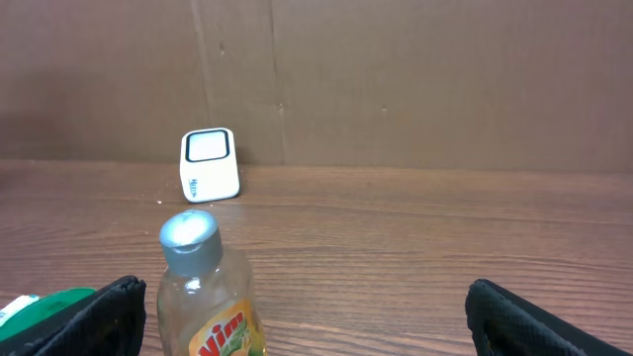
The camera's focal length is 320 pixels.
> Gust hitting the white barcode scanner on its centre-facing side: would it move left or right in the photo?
left
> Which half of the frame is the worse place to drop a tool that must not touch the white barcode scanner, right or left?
left
